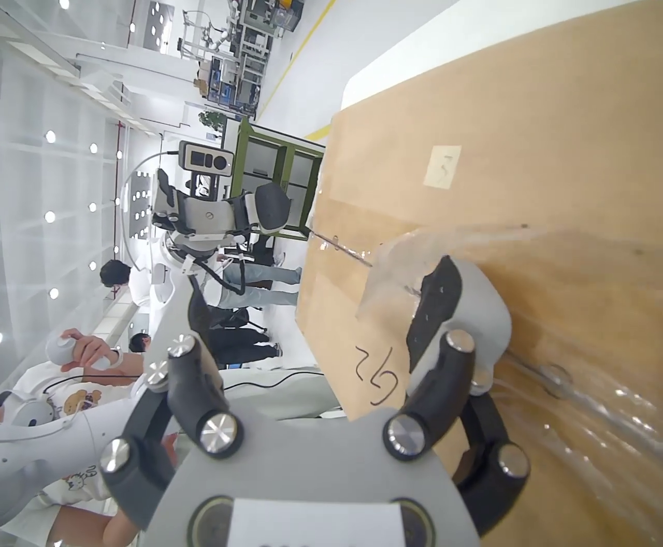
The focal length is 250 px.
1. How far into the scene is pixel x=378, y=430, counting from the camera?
59mm.
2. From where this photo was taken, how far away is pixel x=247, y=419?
62mm.
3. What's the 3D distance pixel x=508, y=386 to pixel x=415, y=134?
134mm.
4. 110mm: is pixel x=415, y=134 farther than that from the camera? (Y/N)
Y.
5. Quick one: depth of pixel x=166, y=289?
350mm.
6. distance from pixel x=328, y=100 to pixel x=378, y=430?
2560mm.
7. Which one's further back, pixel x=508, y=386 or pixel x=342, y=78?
Pixel x=342, y=78.
